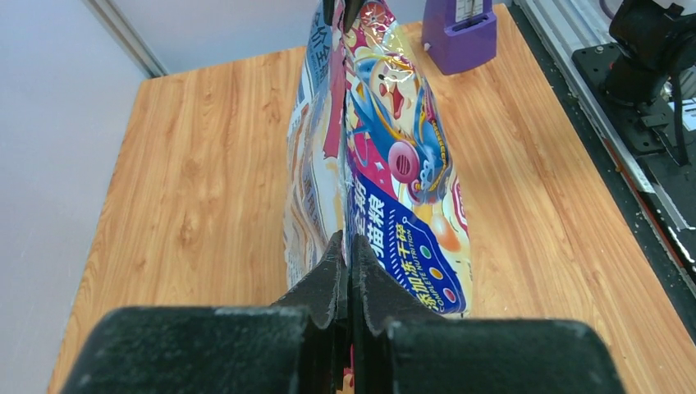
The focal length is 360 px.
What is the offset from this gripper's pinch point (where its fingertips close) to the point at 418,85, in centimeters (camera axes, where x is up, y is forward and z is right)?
(11.3, 14.7, 5.5)

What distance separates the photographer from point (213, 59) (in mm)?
723

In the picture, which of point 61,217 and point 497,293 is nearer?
point 497,293

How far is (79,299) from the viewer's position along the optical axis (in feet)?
1.553

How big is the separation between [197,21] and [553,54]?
62.7 centimetres

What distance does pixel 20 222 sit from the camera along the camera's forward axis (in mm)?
426

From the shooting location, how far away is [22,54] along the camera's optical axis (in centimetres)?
46.5

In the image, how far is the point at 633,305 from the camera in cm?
36.4

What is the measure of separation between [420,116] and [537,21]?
465 millimetres

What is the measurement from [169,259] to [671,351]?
58.1 centimetres

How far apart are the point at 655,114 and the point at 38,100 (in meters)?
0.821

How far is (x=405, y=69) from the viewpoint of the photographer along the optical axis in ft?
0.948

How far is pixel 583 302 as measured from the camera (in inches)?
14.70

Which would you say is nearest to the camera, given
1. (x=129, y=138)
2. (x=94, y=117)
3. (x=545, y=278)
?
(x=545, y=278)

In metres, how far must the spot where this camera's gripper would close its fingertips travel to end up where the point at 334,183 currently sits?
0.035

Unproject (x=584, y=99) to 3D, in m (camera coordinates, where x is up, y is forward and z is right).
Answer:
(0.146, 0.510, 0.334)

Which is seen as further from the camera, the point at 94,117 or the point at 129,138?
the point at 129,138

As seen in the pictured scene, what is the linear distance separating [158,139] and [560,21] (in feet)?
2.323

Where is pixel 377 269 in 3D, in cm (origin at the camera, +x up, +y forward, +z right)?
(-2.0, 10.3, 0.7)

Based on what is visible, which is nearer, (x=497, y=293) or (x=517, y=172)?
(x=497, y=293)

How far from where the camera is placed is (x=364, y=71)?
26.8 cm

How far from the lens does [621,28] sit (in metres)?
0.411

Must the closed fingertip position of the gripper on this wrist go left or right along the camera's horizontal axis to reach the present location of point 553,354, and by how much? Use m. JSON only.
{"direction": "right", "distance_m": 0.019}

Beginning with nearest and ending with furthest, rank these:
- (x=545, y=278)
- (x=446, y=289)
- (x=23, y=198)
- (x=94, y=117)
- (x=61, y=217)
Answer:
1. (x=446, y=289)
2. (x=545, y=278)
3. (x=23, y=198)
4. (x=61, y=217)
5. (x=94, y=117)

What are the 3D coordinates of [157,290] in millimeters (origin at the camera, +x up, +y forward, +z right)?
(-118, 463, -259)

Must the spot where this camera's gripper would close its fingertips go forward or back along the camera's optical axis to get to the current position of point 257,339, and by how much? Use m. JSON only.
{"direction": "back", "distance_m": 0.117}

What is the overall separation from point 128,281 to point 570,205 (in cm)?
57.9
